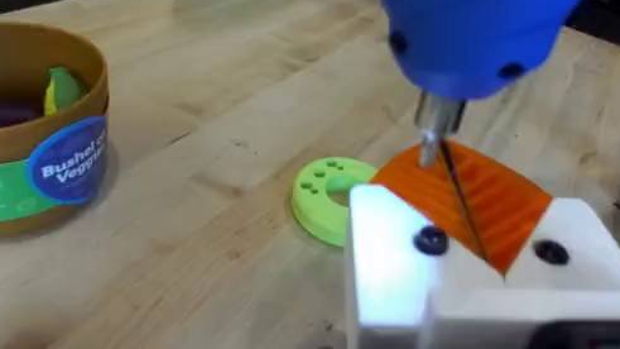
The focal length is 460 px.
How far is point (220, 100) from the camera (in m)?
0.467
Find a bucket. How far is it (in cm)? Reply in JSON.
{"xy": [14, 173], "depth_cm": 26.6}
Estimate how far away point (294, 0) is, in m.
0.716
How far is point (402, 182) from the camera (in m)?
0.116
